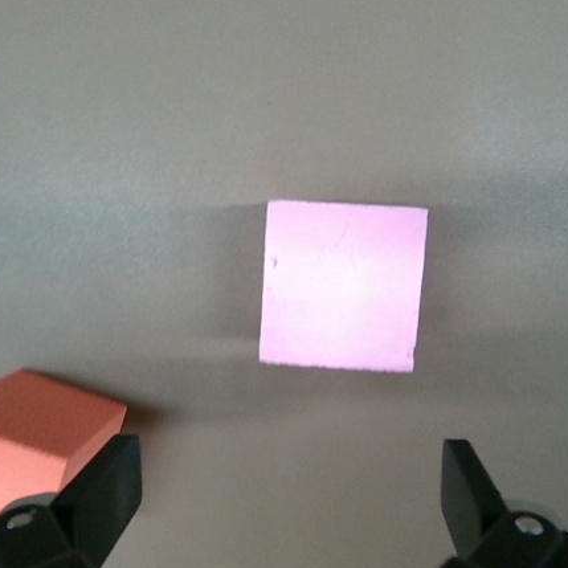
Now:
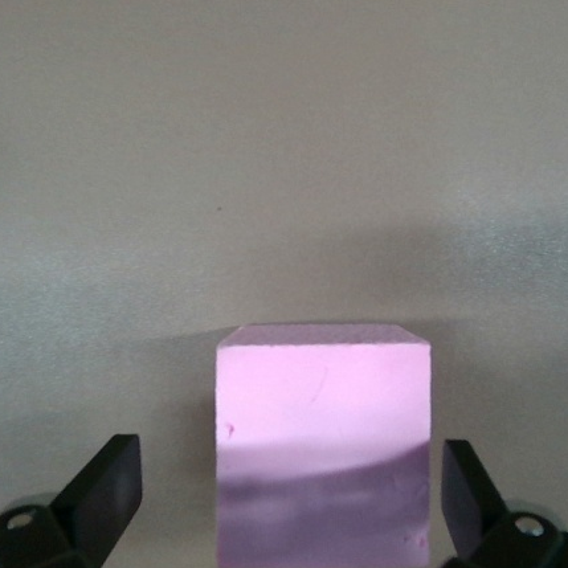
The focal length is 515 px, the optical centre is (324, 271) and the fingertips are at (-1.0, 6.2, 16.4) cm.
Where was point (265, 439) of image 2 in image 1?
[300, 271]
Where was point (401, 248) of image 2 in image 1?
[417, 144]
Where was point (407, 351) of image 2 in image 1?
[410, 213]
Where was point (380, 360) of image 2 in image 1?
[389, 219]
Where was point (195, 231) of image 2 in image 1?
[248, 121]
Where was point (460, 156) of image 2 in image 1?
[473, 70]
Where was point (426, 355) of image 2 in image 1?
[424, 217]
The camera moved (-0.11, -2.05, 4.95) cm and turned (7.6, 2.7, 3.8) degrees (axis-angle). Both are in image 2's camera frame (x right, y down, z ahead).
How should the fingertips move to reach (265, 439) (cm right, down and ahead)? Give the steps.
In image 1: (300, 271)
Lens distortion: small
With the camera's turn undone = (300, 271) rotated by (-7.6, -2.7, -3.8) degrees = (278, 342)
Parallax in y = 342 − 439 = -97 px
Pixels from centre = 342 − 271 = 71 px
Depth = (focal length × move down − pixels from centre × move ahead) ÷ parallax = (515 × (-2.05) − 71 × 4.95) ÷ (-97) = (-1055.75 − 351.45) ÷ (-97) = -1407.2 ÷ (-97) = 14.5 cm
Right of the camera = (x − centre x) × depth ÷ focal length = (265 − 324) × 14.5 ÷ 515 = -1.7 cm
Down from the camera = (y − centre y) × depth ÷ focal length = (439 − 271) × 14.5 ÷ 515 = 4.7 cm
From the fingertips = (right, down, depth) − fingertips = (-1.7, 4.7, 14.5) − (-1.0, 6.2, 16.4) = (-0.7, -1.5, -1.9) cm
Between the fingers? maybe
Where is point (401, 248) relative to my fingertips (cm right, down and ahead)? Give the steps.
In image 1: (417, 144)
Lens distortion: small
With the camera's turn undone = (417, 144) rotated by (-7.6, -2.7, -3.8) degrees = (384, 210)
Parallax in y = 210 − 248 = -38 px
Pixels from centre = 210 − 271 = -61 px
Depth = (focal length × move down − pixels from centre × move ahead) ÷ parallax = (515 × (-2.05) − (-61) × 4.95) ÷ (-38) = (-1055.75 − (-301.95)) ÷ (-38) = -753.8 ÷ (-38) = 19.8 cm
Right of the camera = (x − centre x) × depth ÷ focal length = (401 − 324) × 19.8 ÷ 515 = 3.0 cm
Down from the camera = (y − centre y) × depth ÷ focal length = (248 − 271) × 19.8 ÷ 515 = -0.9 cm
From the fingertips = (right, down, depth) − fingertips = (3.0, -0.9, 19.8) − (-1.0, 6.2, 16.4) = (4.0, -7.1, 3.4) cm
Between the fingers? no
